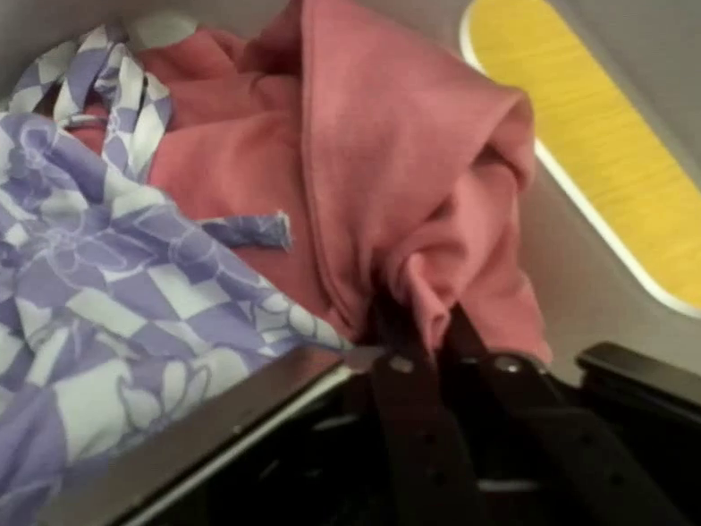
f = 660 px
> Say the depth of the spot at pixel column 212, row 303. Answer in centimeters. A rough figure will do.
approximately 14 cm
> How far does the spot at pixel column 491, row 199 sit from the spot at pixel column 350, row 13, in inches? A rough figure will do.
approximately 2 in
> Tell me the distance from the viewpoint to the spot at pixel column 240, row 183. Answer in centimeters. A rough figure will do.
approximately 15 cm
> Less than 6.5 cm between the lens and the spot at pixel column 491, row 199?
no
